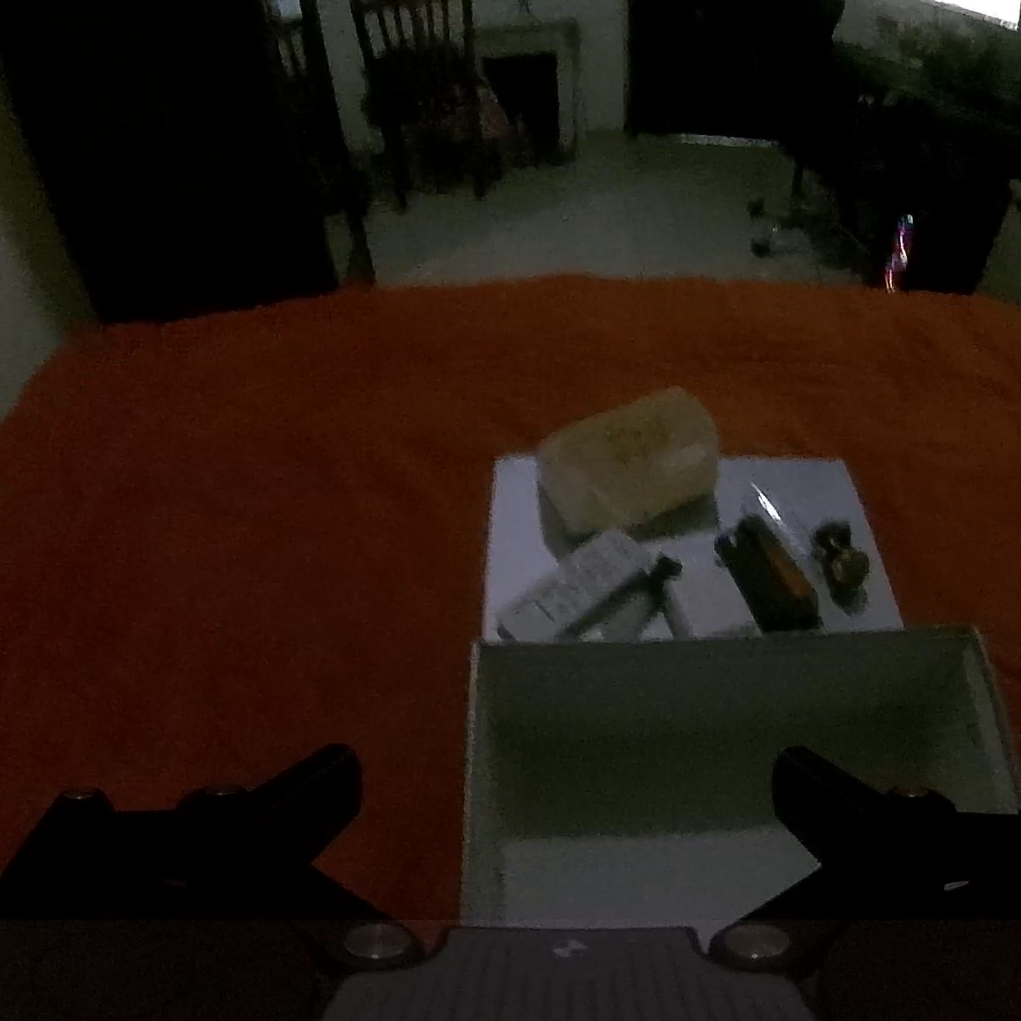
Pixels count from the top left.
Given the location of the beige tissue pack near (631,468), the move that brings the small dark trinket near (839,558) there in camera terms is 6.8 inches to the left, 3.1 inches up and 1.4 inches forward.
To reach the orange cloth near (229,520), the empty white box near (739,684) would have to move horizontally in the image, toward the left.
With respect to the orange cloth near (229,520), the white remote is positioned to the right in the frame.
